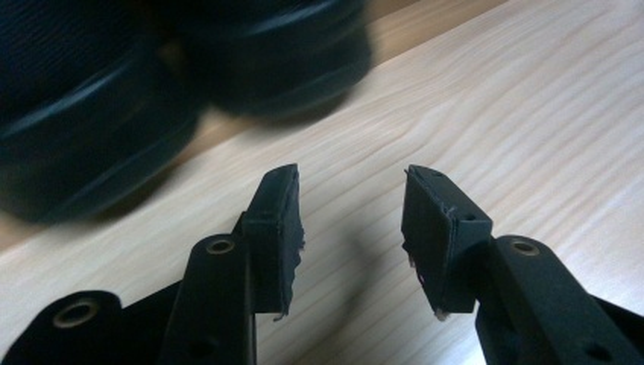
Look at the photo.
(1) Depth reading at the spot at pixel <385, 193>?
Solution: 13.5 centimeters
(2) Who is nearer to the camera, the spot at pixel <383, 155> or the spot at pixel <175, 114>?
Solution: The spot at pixel <175, 114>
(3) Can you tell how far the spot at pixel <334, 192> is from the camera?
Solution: 13.6 centimeters
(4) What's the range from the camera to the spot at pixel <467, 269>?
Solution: 7.2 centimeters
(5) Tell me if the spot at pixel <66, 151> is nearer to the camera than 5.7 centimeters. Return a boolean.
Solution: False
